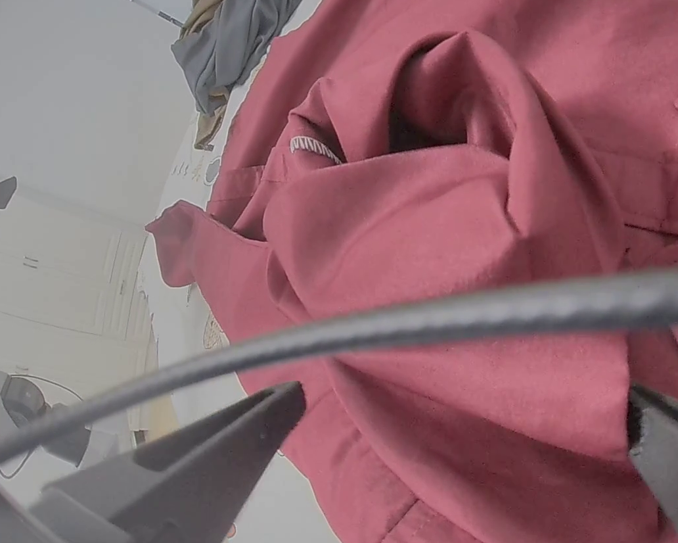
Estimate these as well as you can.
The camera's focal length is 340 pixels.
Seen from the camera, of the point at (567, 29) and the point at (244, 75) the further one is the point at (244, 75).
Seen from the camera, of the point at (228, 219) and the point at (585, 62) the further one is the point at (228, 219).
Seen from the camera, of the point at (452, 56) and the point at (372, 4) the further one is the point at (372, 4).
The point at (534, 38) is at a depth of 0.094 m.
